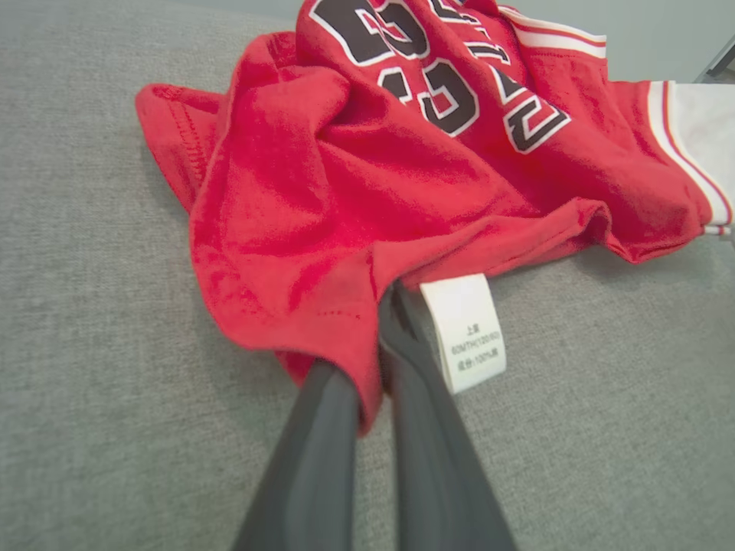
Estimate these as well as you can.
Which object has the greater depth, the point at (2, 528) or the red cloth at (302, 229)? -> The red cloth at (302, 229).
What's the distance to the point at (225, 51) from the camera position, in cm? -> About 21.5 cm.
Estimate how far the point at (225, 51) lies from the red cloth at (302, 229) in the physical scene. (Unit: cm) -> About 15.0 cm.
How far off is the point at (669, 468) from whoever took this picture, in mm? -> About 148 mm.
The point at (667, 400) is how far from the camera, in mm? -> About 163 mm.
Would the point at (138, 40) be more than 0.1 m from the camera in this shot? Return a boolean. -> True
